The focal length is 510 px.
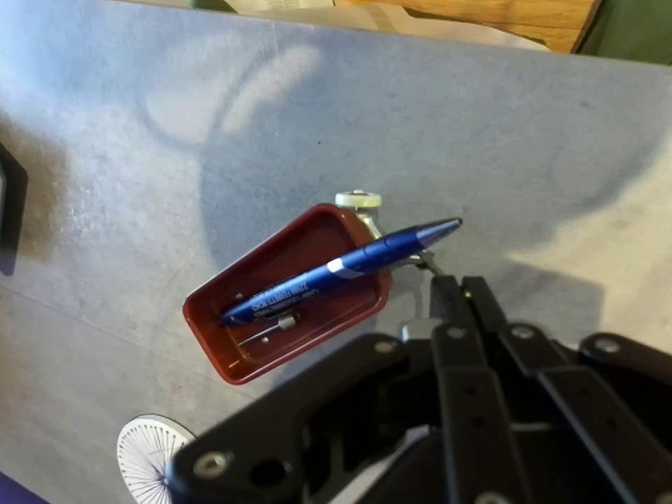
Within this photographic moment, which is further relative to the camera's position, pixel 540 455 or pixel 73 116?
pixel 73 116

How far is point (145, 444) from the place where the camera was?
392mm

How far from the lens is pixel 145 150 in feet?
1.038

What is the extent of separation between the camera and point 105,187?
34.3 cm

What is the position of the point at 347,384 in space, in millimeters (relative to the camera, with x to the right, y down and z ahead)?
(2, 27, 106)

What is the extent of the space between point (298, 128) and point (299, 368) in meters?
0.139

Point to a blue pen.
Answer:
(336, 272)

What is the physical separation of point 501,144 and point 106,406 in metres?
0.363

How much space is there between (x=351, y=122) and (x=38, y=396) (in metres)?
0.390

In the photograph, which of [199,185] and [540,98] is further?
[199,185]

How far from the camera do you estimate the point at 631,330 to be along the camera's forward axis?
0.209 meters

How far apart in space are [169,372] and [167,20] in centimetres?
22.6

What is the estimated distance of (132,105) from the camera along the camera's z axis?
311 millimetres

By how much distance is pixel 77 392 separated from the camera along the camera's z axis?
43.0 cm

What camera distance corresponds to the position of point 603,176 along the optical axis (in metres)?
0.198

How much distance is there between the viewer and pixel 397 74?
0.228 m

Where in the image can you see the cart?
[298, 248]

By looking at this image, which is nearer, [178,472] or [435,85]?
[178,472]

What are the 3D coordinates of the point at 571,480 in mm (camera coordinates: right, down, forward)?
(38, 37, 81)
